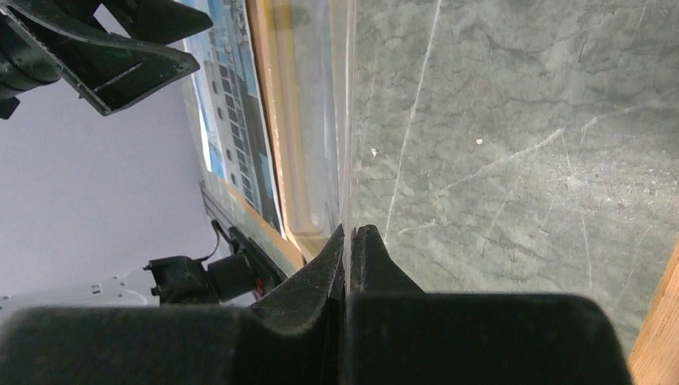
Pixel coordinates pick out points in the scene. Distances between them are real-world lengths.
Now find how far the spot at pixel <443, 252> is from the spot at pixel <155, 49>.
They're about 26.4 cm apart.
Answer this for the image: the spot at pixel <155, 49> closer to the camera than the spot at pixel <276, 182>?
Yep.
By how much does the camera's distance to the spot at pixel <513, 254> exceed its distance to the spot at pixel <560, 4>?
Around 5.9 cm, I think.
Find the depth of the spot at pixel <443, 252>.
About 26.1 cm.
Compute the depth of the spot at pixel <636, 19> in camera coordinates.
It's about 13.1 cm away.
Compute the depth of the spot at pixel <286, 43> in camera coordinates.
Close to 35.2 cm.
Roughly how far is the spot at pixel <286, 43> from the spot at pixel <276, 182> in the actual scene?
Roughly 16.4 cm in a straight line.
